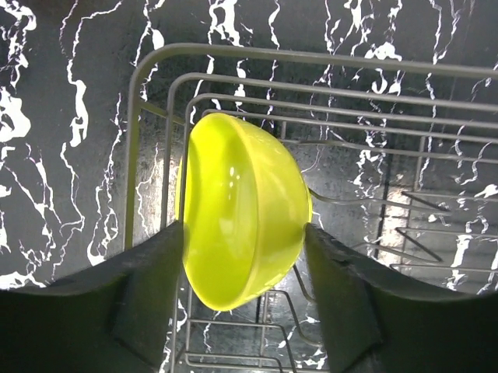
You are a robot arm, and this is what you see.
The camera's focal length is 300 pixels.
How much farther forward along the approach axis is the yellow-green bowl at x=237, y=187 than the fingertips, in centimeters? 5.8 cm
